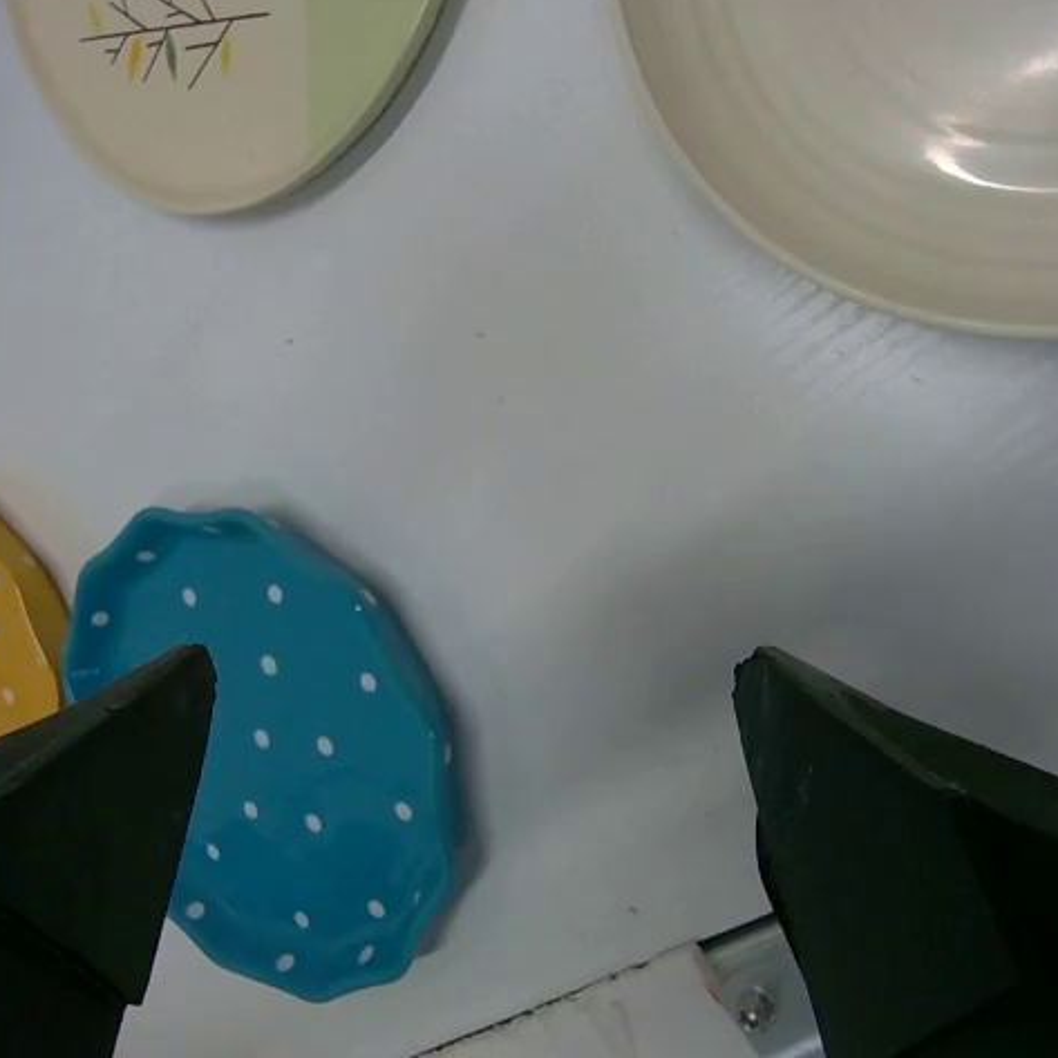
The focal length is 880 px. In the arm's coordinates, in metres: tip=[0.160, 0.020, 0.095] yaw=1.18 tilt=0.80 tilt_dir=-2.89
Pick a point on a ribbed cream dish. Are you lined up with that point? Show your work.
Ribbed cream dish: pixel (920, 142)
Where the gripper would land if it went straight down: (688, 525)
Gap right in the picture ~ 0.049 m
Gap up in the picture ~ 0.094 m
Picture right, in the arm's axes = (cos(yaw), sin(yaw)) = (cos(1.18), sin(1.18)) = (0.381, 0.925)
Picture up, in the arm's axes = (-sin(yaw), cos(yaw)) = (-0.925, 0.381)
Move = gap right * picture right + gap up * picture up = 0.049 * (0.381, 0.925) + 0.094 * (-0.925, 0.381) = (-0.068, 0.081) m
Target = tip + move = (0.160, 0.020) + (-0.068, 0.081) = (0.092, 0.101) m
Length of the move = sqrt((-0.068)**2 + 0.081**2) = 0.106 m
Lined up (within 0.02 m)? 0.106 >= 0.02, so no
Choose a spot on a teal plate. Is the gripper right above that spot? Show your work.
Teal plate: pixel (282, 766)
Where the gripper would land if it went straight down: (688, 525)
Gap right in the picture ~ -0.150 m
Gap up in the picture ~ -0.109 m
Picture right, in the arm's axes = (cos(yaw), sin(yaw)) = (cos(1.18), sin(1.18)) = (0.381, 0.925)
Picture up, in the arm's axes = (-sin(yaw), cos(yaw)) = (-0.925, 0.381)
Move = gap right * picture right + gap up * picture up = -0.150 * (0.381, 0.925) + (-0.109) * (-0.925, 0.381) = (0.044, -0.180) m
Target = tip + move = (0.160, 0.020) + (0.044, -0.180) = (0.204, -0.160) m
Length of the move = sqrt(0.044**2 + (-0.180)**2) = 0.185 m
Lined up (within 0.02 m)? 0.185 >= 0.02, so no
